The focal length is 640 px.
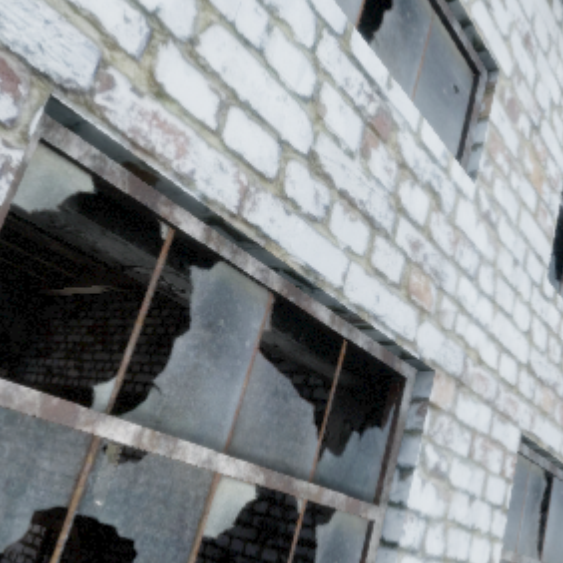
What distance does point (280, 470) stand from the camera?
11672 millimetres

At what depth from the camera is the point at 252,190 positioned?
10.2 feet

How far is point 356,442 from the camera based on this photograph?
16.9 feet

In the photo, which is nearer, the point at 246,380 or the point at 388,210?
the point at 388,210

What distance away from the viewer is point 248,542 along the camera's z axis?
1141 centimetres

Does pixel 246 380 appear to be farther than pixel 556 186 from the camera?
Yes

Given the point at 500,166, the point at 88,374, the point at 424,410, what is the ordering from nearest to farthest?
the point at 424,410, the point at 500,166, the point at 88,374

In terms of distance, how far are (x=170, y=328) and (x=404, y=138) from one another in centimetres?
1256

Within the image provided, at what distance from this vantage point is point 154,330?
16.4m

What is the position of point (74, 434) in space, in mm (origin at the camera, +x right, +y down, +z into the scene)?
(-5221, 4013, 16665)

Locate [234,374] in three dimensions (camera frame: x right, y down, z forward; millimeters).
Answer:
(-947, 2055, 13695)

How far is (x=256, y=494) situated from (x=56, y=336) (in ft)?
33.2

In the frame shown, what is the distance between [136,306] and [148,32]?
15118 millimetres

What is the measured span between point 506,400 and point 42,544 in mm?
13545

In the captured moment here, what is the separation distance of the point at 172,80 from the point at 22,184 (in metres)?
0.95

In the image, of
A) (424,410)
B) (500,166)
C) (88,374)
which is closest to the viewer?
(424,410)

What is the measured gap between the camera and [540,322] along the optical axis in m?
5.62

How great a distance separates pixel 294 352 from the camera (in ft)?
15.5

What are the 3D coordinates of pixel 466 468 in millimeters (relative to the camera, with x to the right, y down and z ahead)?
(1384, 1402, 4521)

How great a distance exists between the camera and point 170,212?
9.63 ft

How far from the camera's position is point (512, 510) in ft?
28.0

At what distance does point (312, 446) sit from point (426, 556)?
745 cm
